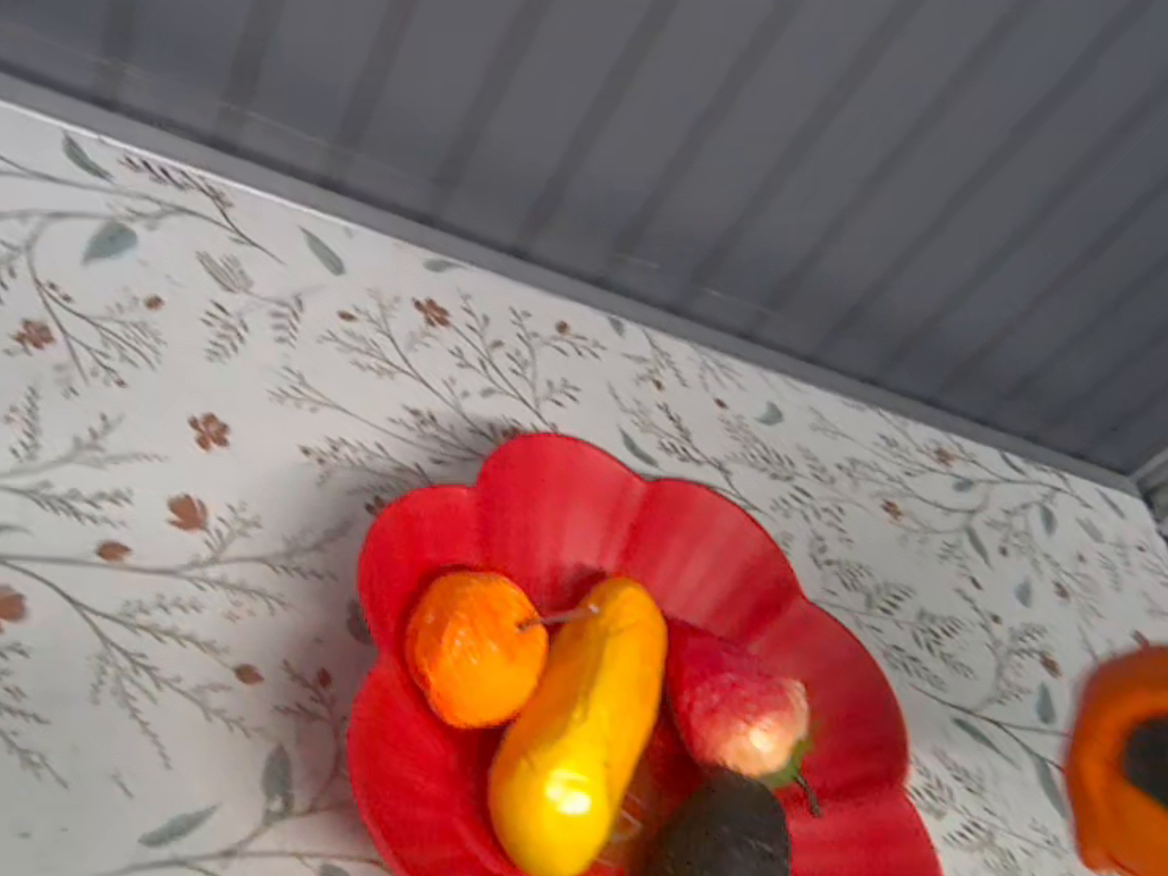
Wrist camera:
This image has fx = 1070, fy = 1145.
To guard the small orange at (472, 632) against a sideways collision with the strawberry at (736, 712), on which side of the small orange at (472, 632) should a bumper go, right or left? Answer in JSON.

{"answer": "right"}

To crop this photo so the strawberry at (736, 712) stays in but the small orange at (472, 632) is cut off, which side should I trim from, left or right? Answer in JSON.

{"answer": "left"}

